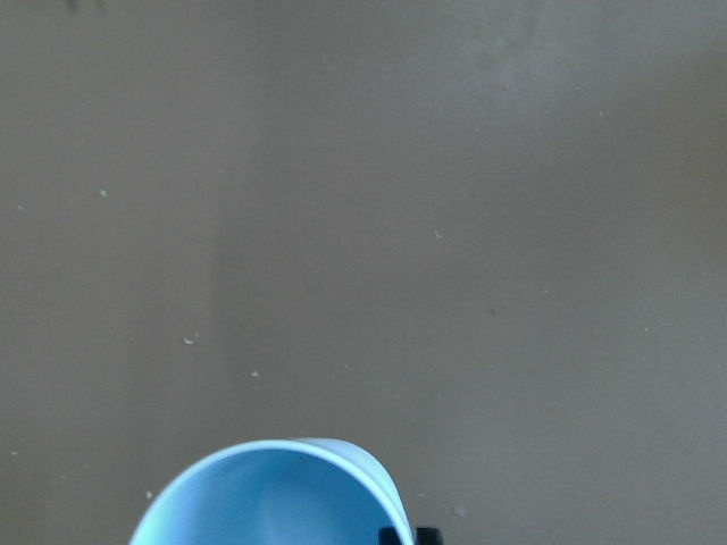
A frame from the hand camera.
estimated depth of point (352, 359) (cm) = 24.7
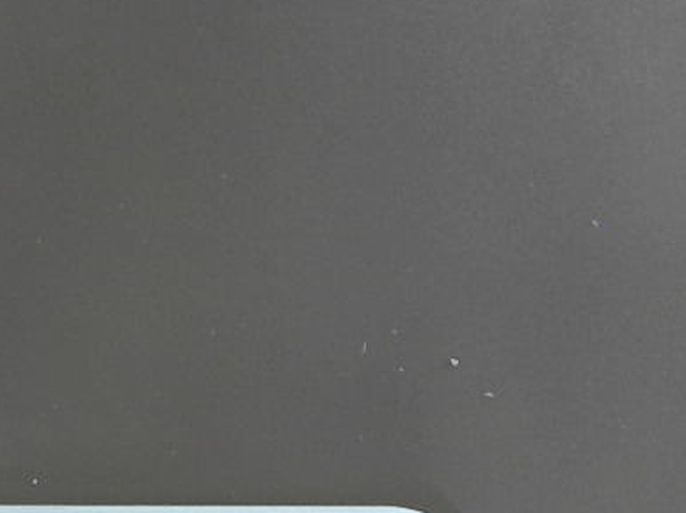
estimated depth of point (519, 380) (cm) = 23.1
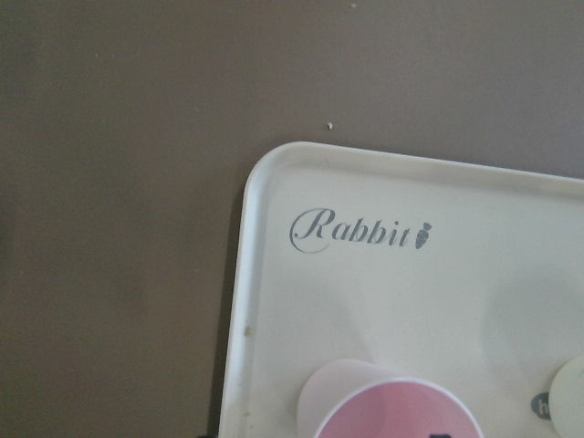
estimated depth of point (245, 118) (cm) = 25.8
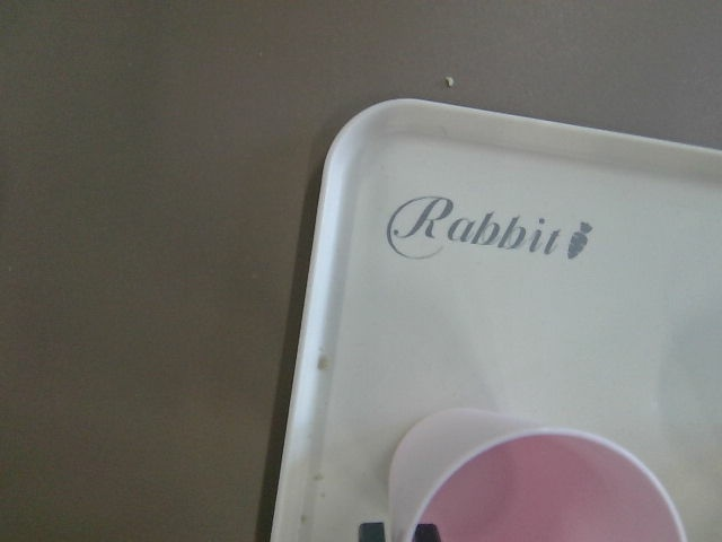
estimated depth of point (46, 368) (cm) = 20.3
